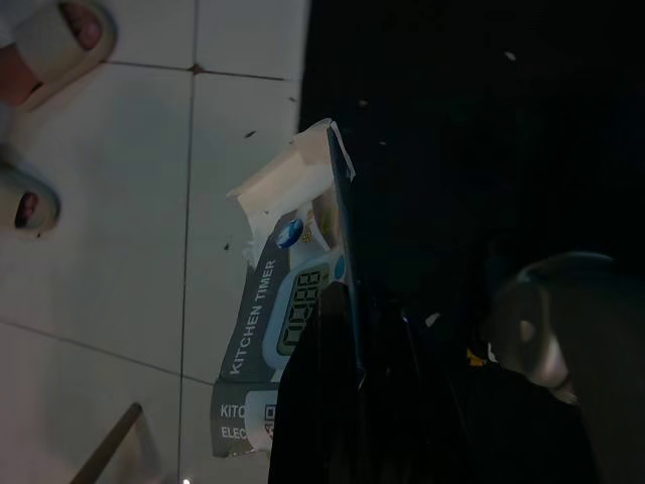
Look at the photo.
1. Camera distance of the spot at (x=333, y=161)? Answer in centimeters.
It's about 15.3 cm away.
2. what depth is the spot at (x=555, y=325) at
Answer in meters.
Looks like 0.255 m.
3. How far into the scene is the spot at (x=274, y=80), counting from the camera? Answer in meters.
About 0.634 m.
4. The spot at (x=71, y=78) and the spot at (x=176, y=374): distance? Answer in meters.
They're about 0.562 m apart.
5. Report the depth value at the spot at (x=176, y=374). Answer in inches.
It's about 31.1 in away.
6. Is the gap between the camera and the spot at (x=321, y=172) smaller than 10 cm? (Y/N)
N
